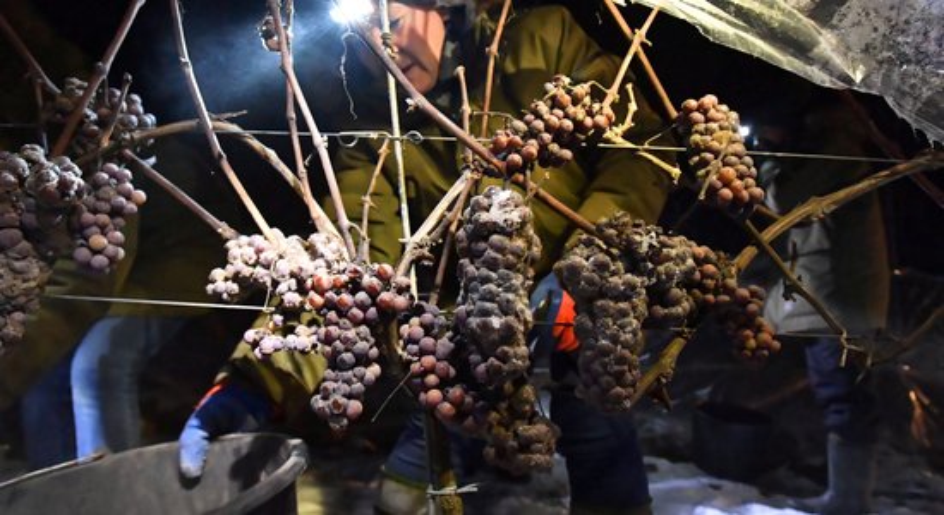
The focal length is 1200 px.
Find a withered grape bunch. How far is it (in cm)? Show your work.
Location: (500, 328)
Edge pixels: (490, 187), (517, 472)
Span in pixels = sqrt((517 - 490)**2 + (472 - 187)**2) = 286 px
Real span ~ 18.0 cm
Distance from the camera = focal length * real span / span in pixels = 1200 * 18.0 / 286 = 75.5 cm
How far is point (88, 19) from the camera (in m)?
0.930
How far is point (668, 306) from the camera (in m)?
0.813
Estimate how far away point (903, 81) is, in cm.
83.3
